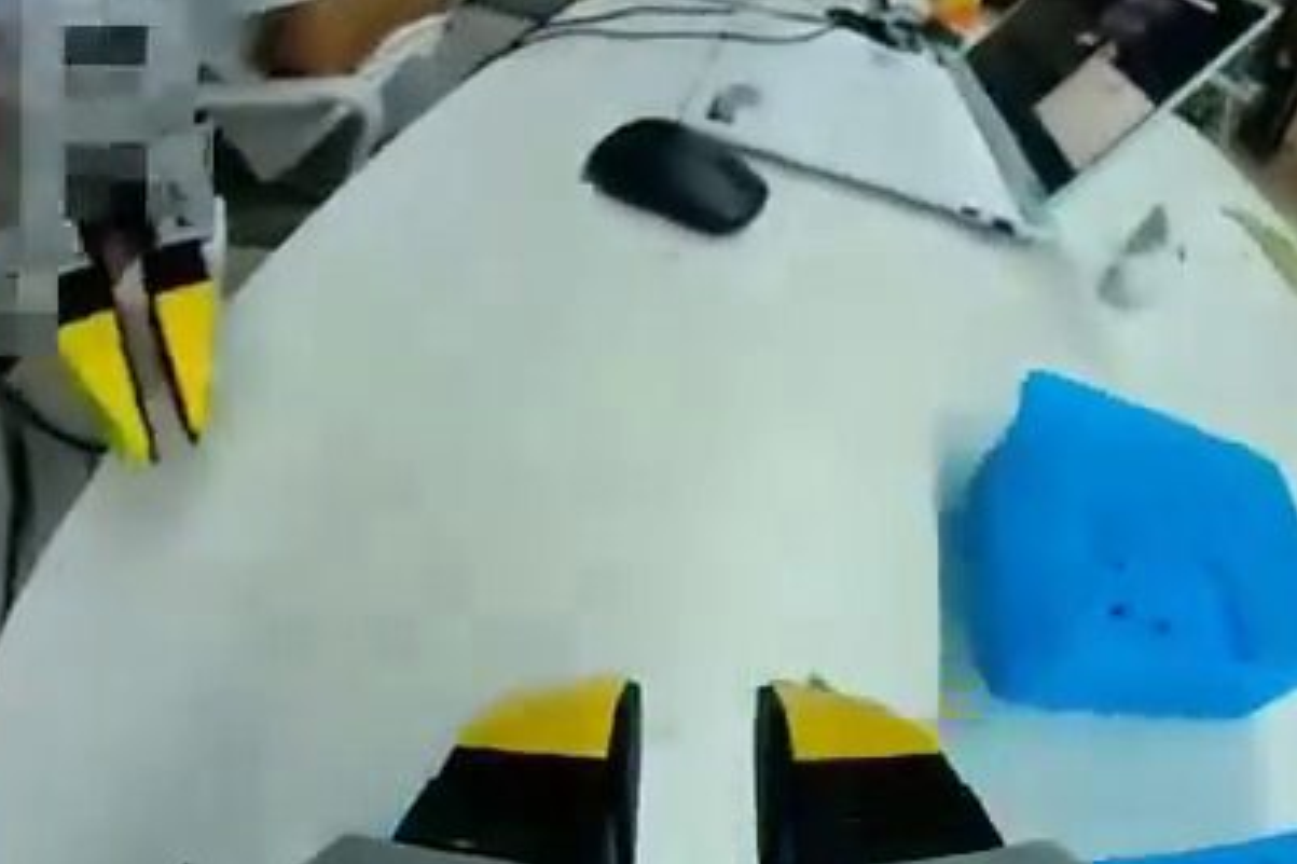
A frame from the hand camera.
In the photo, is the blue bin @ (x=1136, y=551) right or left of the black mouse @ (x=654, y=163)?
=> right
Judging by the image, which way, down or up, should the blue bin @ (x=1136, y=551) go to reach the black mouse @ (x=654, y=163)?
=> up
